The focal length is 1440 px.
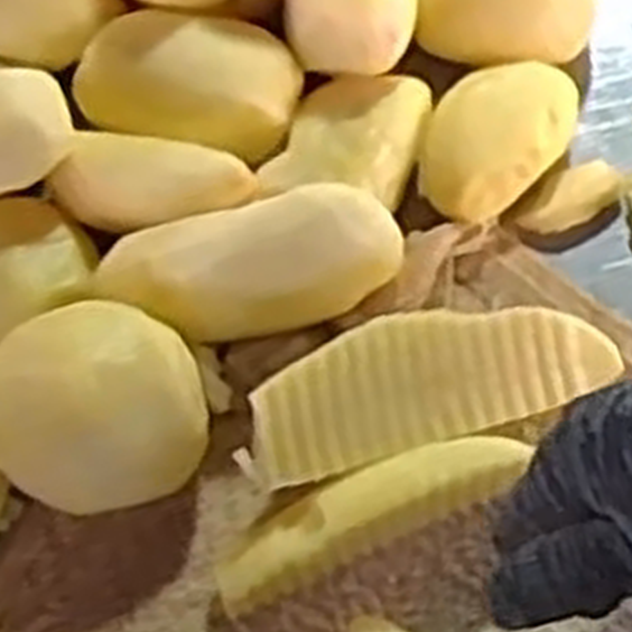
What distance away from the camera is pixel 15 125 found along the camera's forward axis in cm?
55.7

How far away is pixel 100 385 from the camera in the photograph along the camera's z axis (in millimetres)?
515

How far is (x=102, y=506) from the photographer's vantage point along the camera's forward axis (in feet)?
1.767

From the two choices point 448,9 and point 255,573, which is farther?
point 448,9

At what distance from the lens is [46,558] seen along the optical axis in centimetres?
55.0

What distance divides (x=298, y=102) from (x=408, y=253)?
0.079m

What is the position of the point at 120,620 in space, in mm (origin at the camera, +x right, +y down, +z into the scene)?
(-72, 112, 538)

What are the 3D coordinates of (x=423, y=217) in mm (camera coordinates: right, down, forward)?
(45, -41, 597)

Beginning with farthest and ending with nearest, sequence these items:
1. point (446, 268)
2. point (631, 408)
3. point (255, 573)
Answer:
point (446, 268) > point (255, 573) > point (631, 408)

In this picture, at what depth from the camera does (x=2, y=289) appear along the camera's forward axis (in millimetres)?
563

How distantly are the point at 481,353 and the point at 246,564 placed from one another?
0.116m

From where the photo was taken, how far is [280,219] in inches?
21.33

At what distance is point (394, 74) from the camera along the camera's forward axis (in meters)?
0.600

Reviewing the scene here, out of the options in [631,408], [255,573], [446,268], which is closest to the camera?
[631,408]

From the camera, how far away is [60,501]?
542 mm

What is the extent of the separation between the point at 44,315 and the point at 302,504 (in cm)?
11.7

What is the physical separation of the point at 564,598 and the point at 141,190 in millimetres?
230

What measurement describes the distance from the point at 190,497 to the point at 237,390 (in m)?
0.045

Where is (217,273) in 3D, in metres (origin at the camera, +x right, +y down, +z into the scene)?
(-0.036, -0.016, 0.537)

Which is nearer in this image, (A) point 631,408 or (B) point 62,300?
(A) point 631,408

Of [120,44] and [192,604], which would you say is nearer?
[192,604]

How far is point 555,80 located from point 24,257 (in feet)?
0.737

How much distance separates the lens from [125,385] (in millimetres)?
516
